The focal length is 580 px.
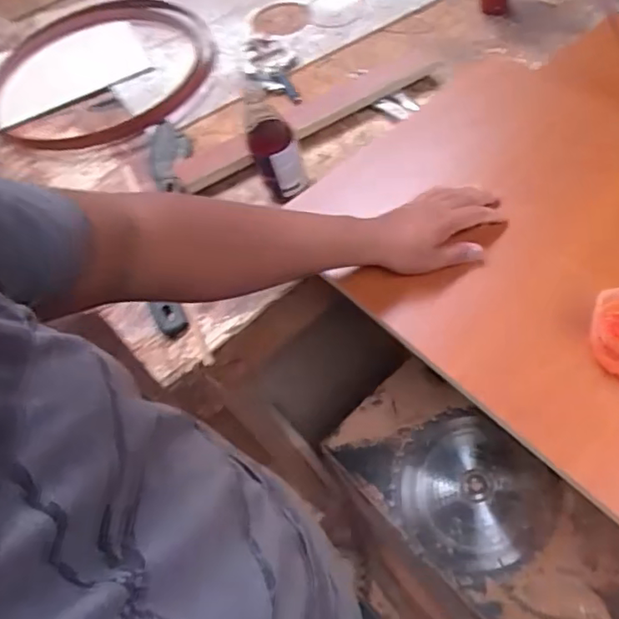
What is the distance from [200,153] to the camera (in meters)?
0.86

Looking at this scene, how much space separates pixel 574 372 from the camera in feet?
1.70

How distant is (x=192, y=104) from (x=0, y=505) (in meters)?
0.83

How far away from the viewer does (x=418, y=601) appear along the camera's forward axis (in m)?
1.28

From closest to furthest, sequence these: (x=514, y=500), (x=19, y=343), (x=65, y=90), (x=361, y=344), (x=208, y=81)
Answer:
1. (x=19, y=343)
2. (x=514, y=500)
3. (x=208, y=81)
4. (x=65, y=90)
5. (x=361, y=344)

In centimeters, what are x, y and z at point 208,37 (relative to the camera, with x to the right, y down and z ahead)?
(-16.8, -47.7, 103.4)

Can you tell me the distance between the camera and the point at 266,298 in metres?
0.73

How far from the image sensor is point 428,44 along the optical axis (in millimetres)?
934

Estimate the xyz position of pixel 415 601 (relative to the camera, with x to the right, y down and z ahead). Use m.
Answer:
(0.238, 0.624, 1.282)

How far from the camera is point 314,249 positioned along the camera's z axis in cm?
54.9

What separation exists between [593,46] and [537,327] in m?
0.51

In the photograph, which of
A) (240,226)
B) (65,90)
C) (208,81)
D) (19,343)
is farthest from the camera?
(65,90)

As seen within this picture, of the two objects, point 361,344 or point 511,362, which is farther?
point 361,344

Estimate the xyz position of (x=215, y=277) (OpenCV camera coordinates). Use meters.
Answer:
(-0.076, -0.030, 0.529)

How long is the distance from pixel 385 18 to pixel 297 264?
0.67m

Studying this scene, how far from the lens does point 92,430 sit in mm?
284

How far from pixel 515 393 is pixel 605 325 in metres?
0.11

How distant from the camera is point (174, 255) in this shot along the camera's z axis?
1.660ft

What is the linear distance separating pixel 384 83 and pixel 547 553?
722mm

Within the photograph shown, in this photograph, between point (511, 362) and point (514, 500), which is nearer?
point (511, 362)

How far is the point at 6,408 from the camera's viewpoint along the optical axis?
0.837ft

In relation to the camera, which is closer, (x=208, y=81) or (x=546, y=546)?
(x=546, y=546)

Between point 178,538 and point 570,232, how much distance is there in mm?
495
